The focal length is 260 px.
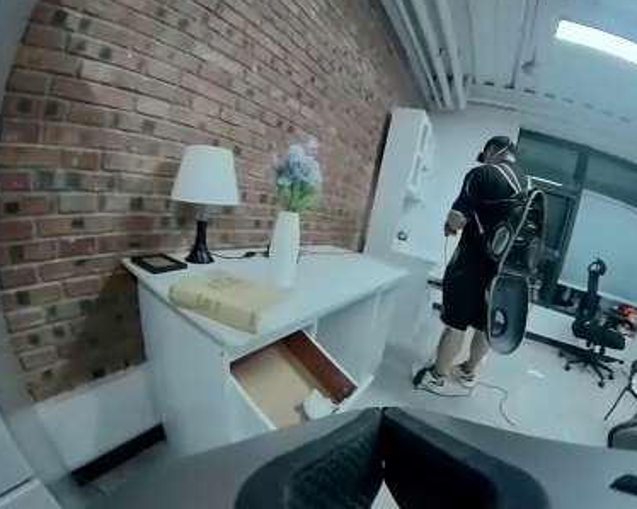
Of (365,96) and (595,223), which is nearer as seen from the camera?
(365,96)

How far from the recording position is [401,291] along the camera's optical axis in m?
1.949

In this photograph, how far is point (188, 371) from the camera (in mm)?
589

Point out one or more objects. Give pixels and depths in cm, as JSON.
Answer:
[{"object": "backpack", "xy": [508, 312], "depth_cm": 104.3}, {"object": "lamp", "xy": [203, 181], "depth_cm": 75.4}, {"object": "vase", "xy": [285, 244], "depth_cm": 66.8}]

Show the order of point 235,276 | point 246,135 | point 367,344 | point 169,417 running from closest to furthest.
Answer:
point 235,276, point 169,417, point 246,135, point 367,344

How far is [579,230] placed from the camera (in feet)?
7.507

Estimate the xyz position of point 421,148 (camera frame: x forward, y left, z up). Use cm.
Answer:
(199.6, -82.9, 91.2)

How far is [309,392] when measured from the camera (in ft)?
2.251

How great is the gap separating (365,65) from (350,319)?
1651 millimetres

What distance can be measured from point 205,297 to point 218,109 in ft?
2.495

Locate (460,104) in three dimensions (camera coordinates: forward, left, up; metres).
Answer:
(2.627, -1.618, 1.883)

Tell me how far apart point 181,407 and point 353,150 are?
1719mm

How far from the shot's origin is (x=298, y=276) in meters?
0.882

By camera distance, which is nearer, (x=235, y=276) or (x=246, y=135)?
(x=235, y=276)

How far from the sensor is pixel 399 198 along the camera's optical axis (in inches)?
78.23

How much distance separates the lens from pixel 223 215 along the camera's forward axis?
3.470ft

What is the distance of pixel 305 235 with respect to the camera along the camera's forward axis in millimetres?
1551

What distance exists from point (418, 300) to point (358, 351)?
0.883m
